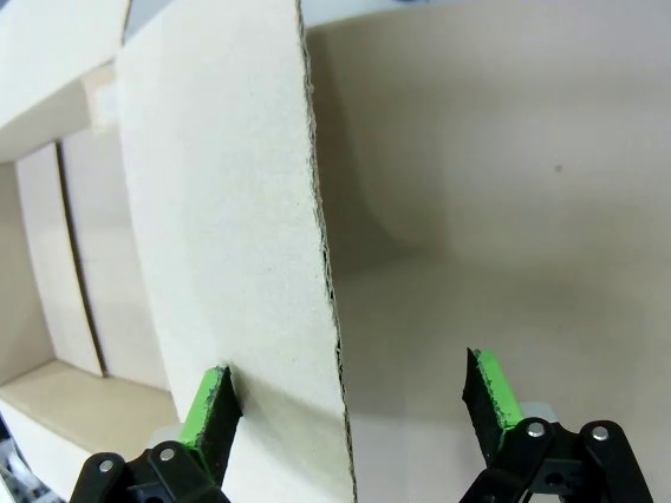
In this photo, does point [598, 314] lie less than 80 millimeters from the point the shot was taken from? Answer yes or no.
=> No.
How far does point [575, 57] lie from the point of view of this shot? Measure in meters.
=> 0.182 meters.
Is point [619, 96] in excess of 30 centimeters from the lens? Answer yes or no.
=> No.
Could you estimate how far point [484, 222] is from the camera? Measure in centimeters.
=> 22.2 centimeters.
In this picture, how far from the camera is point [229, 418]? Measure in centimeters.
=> 13.3 centimeters.
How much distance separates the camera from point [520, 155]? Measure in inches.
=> 8.1 inches.
